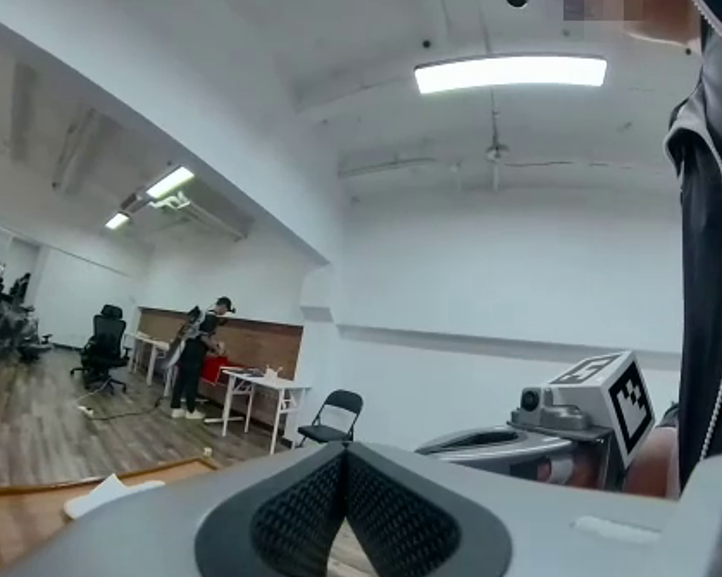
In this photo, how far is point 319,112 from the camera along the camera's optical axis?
7.412 feet

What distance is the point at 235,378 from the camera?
109.69 inches

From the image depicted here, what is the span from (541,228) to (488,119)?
1146 millimetres

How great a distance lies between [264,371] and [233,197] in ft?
7.480

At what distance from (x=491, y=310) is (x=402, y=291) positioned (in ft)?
2.923

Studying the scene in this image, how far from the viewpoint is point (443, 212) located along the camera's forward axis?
2768 mm

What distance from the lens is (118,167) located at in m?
3.115

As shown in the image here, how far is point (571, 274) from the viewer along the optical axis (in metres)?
2.107

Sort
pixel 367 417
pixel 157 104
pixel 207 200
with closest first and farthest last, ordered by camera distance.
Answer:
1. pixel 157 104
2. pixel 367 417
3. pixel 207 200

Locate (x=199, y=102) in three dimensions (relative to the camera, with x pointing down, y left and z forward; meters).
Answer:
(-1.280, 1.040, 1.371)

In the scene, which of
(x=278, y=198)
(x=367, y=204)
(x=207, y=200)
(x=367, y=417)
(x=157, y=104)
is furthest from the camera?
(x=207, y=200)

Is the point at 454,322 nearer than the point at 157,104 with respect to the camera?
No

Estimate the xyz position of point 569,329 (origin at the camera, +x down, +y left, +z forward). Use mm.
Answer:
(322, -1873, 1984)

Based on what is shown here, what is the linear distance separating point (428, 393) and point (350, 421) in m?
0.853

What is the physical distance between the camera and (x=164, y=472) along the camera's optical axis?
49.3cm

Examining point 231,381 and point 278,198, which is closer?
point 278,198

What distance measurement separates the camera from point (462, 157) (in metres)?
2.464

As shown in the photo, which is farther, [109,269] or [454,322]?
[109,269]

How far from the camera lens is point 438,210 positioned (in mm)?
2794

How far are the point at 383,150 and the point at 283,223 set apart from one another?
1.410 meters

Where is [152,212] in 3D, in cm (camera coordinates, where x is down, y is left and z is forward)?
(-156.0, 391.6, 403.9)

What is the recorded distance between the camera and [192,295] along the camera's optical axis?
13.625 ft

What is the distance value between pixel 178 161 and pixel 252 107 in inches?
30.54
